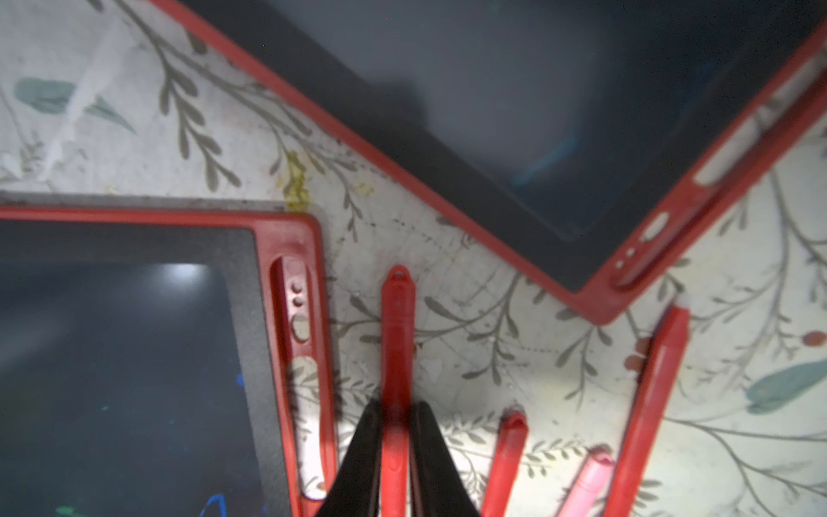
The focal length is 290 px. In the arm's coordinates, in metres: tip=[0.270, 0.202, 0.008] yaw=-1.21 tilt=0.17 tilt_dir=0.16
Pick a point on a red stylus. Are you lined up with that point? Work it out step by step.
Red stylus: pixel (670, 341)
Spot straight below the gripper: (403, 418)
Gap right in the image ≈ 0.077 m
Gap up in the image ≈ 0.029 m
Image right, in the arm's axes = (cos(yaw), sin(yaw)) = (cos(-1.21), sin(-1.21)) = (0.353, -0.936)
Image up, in the arm's axes = (-sin(yaw), cos(yaw)) = (0.936, 0.353)
Move = gap right × image right + gap up × image up = 0.077 × (0.353, -0.936) + 0.029 × (0.936, 0.353) = (0.054, -0.062) m
New position = tip + move = (0.270, 0.202) + (0.054, -0.062) = (0.324, 0.140) m
Length of the move = √(0.054² + (-0.062)²) = 0.082 m
Lined up (within 0.02 m)? 0.082 ≥ 0.02, so no
